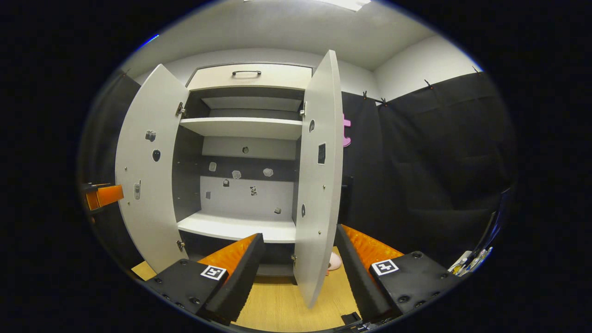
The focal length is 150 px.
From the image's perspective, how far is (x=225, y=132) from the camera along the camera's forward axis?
1.945 feet

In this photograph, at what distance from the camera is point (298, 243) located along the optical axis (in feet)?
1.398

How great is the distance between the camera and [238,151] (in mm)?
701

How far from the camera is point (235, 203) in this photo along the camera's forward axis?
2.278 ft

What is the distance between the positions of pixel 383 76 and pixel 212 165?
2179mm

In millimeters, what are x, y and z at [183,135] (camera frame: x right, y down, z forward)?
(-457, -157, 453)

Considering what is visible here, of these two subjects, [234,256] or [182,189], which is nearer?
[234,256]

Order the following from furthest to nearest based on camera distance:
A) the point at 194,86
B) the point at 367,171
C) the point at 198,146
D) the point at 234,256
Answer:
1. the point at 367,171
2. the point at 198,146
3. the point at 194,86
4. the point at 234,256

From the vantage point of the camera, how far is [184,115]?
1.364ft

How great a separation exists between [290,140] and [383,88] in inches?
63.72

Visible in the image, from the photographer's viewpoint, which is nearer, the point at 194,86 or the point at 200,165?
the point at 194,86

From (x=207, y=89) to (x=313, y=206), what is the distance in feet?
1.979

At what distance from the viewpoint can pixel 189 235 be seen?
44.6 cm

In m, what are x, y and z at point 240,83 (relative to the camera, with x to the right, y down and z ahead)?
(-0.207, -0.360, 0.431)

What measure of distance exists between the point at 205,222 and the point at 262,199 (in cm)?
31.7

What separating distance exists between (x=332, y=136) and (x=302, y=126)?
27.2 cm

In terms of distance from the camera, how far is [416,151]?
73.8cm

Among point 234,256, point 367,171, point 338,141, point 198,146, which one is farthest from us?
point 367,171

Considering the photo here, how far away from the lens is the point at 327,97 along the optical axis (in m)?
0.246

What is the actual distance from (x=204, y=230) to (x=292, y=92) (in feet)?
2.205

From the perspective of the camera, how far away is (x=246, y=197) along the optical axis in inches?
27.87

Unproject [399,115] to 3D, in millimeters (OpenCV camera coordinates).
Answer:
(781, -467, 853)
